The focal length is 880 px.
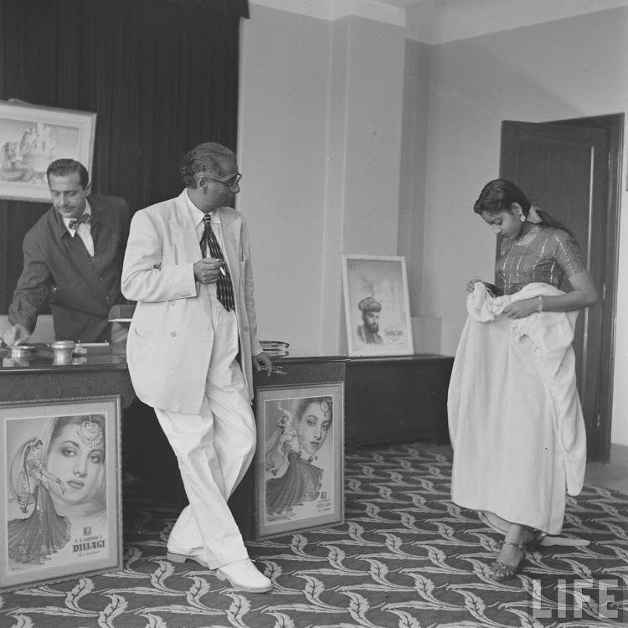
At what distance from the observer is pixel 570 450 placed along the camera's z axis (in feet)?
13.0

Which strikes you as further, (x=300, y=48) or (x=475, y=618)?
(x=300, y=48)

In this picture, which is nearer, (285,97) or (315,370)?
(315,370)

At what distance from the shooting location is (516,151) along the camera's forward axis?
659 centimetres

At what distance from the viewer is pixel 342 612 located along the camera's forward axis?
136 inches

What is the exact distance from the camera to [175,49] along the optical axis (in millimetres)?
6410

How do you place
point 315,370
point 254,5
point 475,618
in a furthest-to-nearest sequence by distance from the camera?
point 254,5 → point 315,370 → point 475,618

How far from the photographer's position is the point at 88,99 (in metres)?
6.04

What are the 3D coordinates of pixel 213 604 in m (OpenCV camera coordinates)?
(-0.40, 1.16, 3.50)

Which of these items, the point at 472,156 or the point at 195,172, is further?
the point at 472,156

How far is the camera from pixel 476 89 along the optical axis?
767 centimetres

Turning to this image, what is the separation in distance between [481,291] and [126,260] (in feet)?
5.51

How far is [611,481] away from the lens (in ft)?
20.2

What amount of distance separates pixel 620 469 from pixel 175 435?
409 centimetres

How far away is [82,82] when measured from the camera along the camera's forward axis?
237 inches

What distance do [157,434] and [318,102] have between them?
141 inches

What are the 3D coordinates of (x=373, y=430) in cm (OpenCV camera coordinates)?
(46, 91, 684)

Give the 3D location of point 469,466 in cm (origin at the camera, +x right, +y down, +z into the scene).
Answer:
(76, 75, 429)

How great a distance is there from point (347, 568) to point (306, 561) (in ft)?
0.65

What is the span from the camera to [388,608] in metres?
3.51

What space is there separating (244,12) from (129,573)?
177 inches

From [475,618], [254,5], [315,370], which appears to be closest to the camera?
[475,618]

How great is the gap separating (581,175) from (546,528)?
358 centimetres
